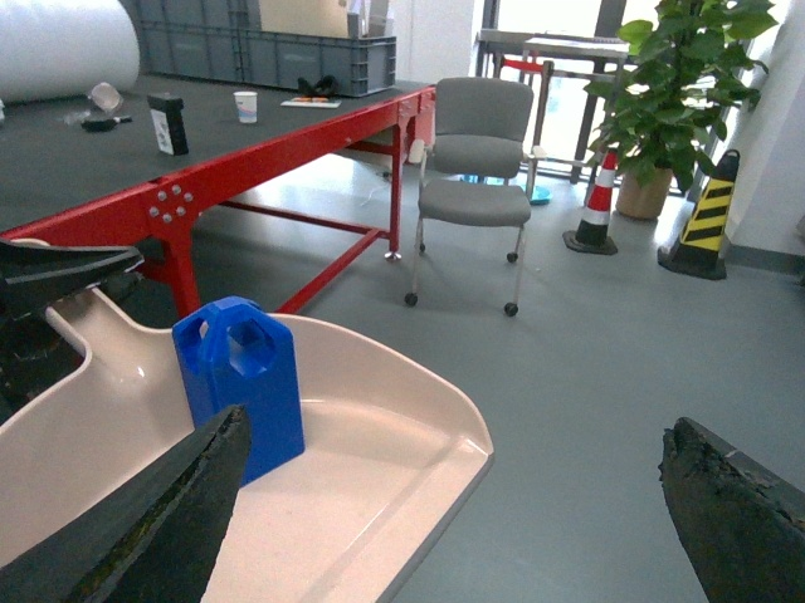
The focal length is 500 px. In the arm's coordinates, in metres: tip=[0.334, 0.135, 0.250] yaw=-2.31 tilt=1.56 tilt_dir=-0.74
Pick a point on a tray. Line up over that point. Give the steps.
Tray: at (379, 466)
Where the gripper would land: below the image
Gap right in the image ~ -0.026 m
Gap up in the image ~ 0.119 m
Image right, in the arm's axes = (cos(yaw), sin(yaw)) = (cos(-2.31), sin(-2.31)) = (-0.674, -0.739)
Image up, in the arm's axes = (-sin(yaw), cos(yaw)) = (0.739, -0.674)
Move = gap right * image right + gap up * image up = -0.026 * (-0.674, -0.739) + 0.119 * (0.739, -0.674) = (0.105, -0.061) m
Target = tip + move = (0.334, 0.135) + (0.105, -0.061) = (0.439, 0.074) m
Length of the move = sqrt(0.105**2 + (-0.061)**2) = 0.121 m
Lined up before the move (within 0.02 m)? 0.121 >= 0.02, so no
